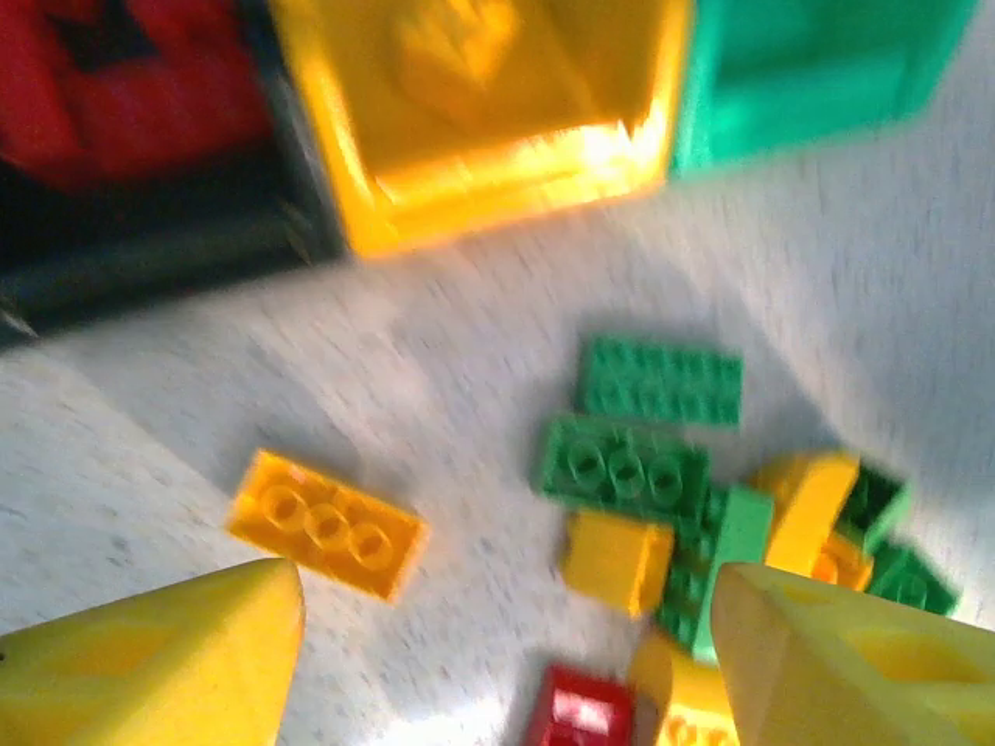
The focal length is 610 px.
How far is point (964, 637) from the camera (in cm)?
6.6
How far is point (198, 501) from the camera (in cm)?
22.6
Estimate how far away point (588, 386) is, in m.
0.23
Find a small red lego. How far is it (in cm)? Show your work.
Pixel: (582, 707)
Endpoints: (537, 704), (635, 704)
Size in pixels = 635 - 537 = 98 px
True size ~ 3.7 cm
Depth = focal length * true size / size in pixels = 610 * 3.7 / 98 = 23.0 cm
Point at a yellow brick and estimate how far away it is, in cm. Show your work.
Pixel: (299, 513)
Endpoints: (239, 488), (413, 562)
Size in pixels = sqrt((413 - 239)**2 + (562 - 488)**2) = 189 px
True size ~ 6.5 cm
Depth = focal length * true size / size in pixels = 610 * 6.5 / 189 = 21.0 cm
